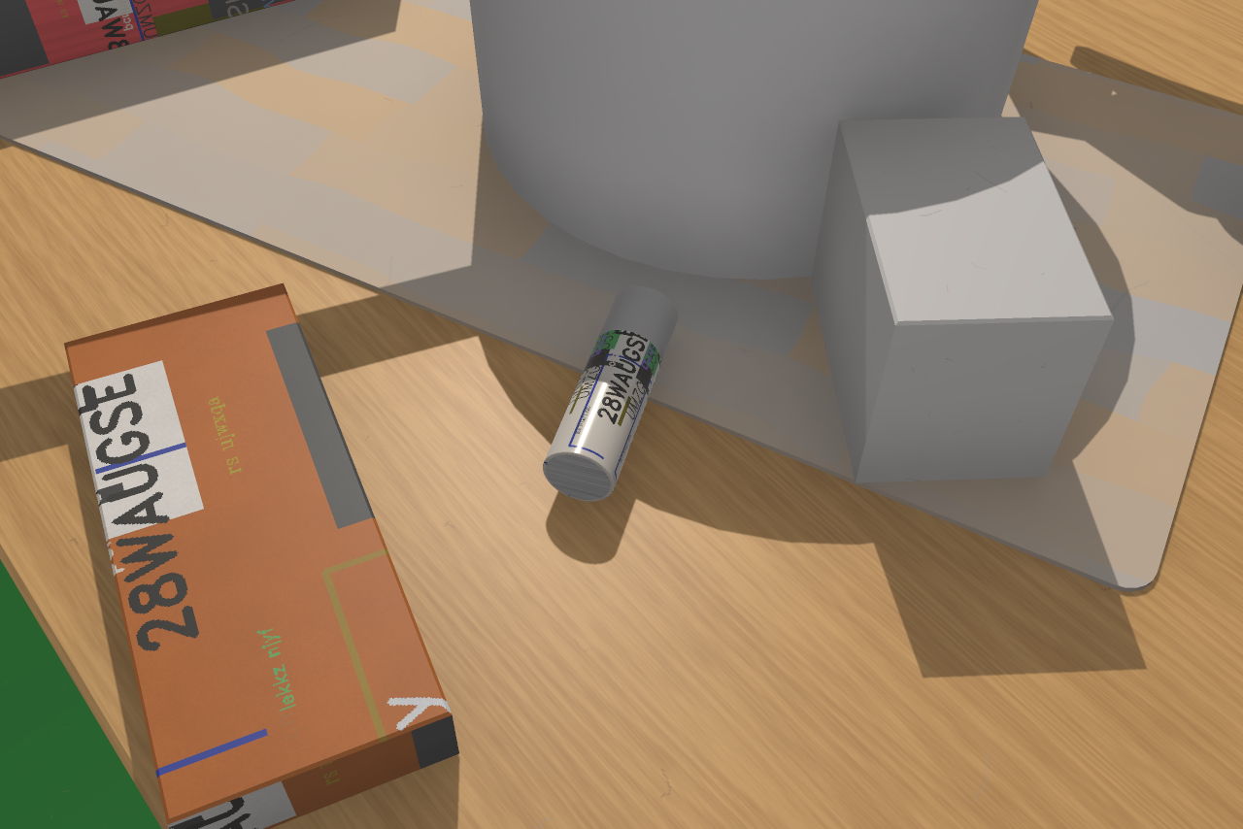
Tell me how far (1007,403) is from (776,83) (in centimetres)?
11.2

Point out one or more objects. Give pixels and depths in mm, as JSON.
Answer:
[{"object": "box", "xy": [250, 570], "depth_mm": 314}]

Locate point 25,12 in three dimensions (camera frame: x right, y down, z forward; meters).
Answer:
(-0.227, -0.153, 0.472)

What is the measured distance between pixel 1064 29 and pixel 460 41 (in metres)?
0.253

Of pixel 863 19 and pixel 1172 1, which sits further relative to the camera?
pixel 1172 1

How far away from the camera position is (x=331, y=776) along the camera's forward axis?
28.6 cm

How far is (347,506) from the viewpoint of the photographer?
1.075ft

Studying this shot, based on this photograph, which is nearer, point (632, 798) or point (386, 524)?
point (632, 798)

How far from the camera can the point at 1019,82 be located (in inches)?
19.42

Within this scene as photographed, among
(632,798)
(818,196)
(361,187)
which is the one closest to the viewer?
(632,798)

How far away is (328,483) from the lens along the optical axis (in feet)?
1.090

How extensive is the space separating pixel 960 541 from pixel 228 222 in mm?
267

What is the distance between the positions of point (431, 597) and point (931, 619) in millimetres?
134

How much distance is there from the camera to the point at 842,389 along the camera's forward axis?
372 mm

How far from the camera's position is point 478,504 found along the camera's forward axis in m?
0.356

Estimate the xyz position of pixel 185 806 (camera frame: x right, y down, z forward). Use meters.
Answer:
(-0.096, 0.086, 0.273)

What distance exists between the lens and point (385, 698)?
0.291m

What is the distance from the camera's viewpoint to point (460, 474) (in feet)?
1.190
